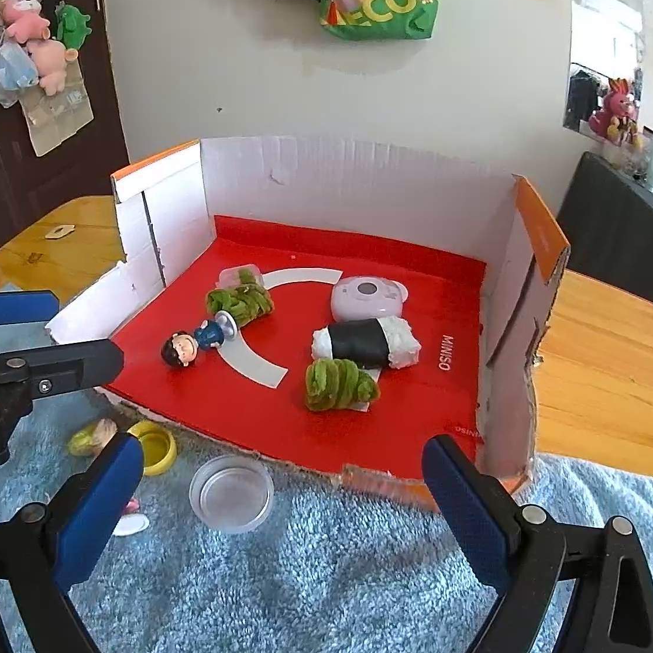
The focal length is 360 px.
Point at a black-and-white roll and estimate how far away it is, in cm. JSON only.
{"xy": [382, 342], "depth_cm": 21.4}
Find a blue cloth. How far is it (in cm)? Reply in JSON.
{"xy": [343, 611], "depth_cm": 12.3}
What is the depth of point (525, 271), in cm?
17.3
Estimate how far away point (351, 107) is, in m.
1.005
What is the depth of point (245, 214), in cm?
32.7
